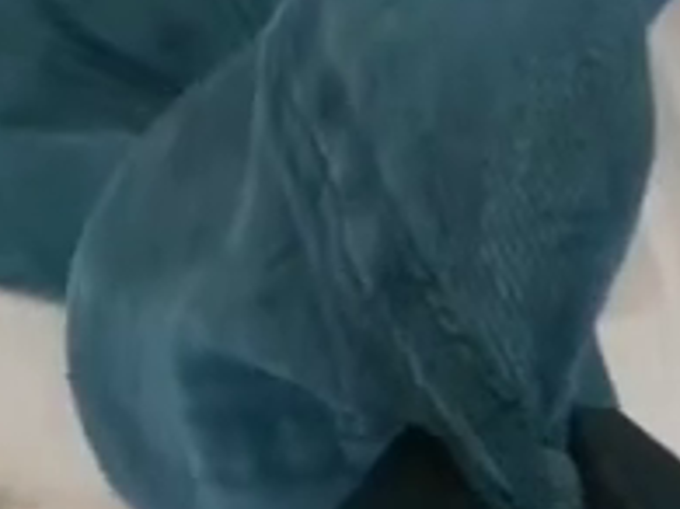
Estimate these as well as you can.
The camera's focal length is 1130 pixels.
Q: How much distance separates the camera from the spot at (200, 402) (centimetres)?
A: It's roughly 12.4cm from the lens.
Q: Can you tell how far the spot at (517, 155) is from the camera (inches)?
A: It's roughly 4.0in from the lens.
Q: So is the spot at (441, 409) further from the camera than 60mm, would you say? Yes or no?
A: Yes
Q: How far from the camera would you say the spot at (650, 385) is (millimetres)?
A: I'd estimate 455mm.
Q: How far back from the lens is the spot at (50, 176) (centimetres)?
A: About 40.5cm.
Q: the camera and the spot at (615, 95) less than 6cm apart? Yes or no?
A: No
